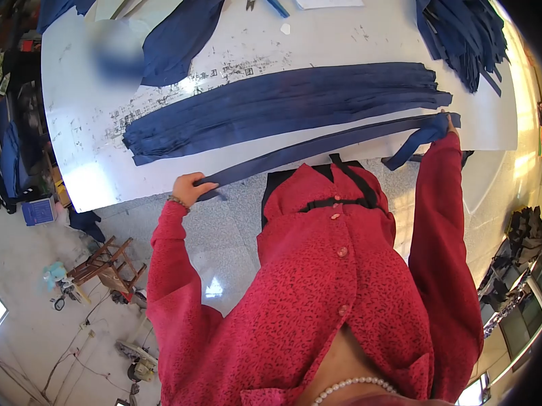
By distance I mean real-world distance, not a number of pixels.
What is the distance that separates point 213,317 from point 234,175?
31.4cm

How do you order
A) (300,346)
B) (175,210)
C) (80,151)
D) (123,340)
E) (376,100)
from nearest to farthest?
(300,346), (175,210), (376,100), (80,151), (123,340)

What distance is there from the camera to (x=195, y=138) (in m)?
0.565

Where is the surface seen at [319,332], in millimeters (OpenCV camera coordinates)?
(49, 123, 168)

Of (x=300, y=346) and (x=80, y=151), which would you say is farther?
(x=80, y=151)

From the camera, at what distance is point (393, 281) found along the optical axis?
0.588 feet

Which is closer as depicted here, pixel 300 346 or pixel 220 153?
pixel 300 346

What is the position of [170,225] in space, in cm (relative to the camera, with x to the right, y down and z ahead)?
(-20.6, 4.6, 39.4)

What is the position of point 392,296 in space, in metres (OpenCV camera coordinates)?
(0.126, 0.094, 0.170)

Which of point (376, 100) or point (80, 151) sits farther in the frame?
point (80, 151)

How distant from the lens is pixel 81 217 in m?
1.627

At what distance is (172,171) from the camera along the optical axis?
64.1 centimetres

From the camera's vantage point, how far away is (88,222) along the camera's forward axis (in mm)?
1742

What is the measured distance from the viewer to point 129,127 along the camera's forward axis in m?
0.561

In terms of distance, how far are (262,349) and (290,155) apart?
1.305 ft

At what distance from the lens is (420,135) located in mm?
427

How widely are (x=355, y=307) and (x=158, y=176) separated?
0.694 m

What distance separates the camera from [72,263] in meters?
1.578

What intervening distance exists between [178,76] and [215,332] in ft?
2.126

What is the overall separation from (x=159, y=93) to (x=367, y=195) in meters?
0.655

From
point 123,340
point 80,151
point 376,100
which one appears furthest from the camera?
point 123,340

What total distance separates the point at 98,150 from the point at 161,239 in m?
0.597

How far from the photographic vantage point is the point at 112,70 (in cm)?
44.5
